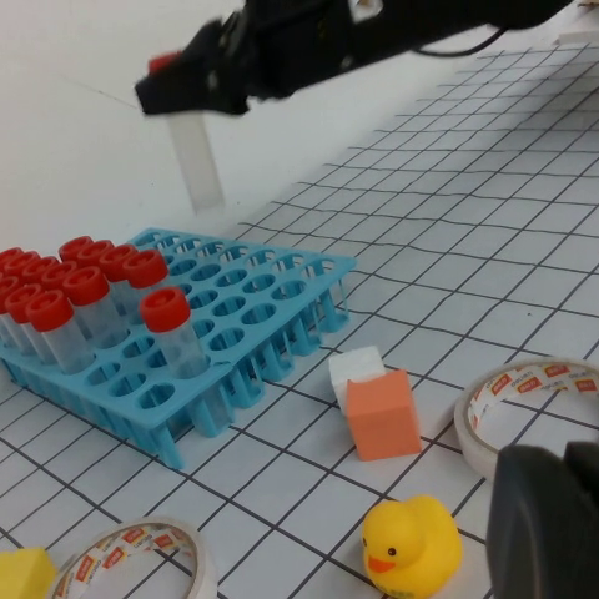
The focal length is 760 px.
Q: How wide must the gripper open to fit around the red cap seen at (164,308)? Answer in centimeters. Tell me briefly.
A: The real-world width of the red cap seen at (164,308) is close to 2.8 cm.
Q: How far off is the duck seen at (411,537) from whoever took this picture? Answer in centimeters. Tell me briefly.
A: Along the camera's viewing axis, the duck seen at (411,537) is 33.5 cm out.
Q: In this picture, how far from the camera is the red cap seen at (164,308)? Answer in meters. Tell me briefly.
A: From the lens, the red cap seen at (164,308) is about 0.449 m away.
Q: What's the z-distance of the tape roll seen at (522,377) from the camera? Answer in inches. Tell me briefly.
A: The tape roll seen at (522,377) sits 17.3 in from the camera.
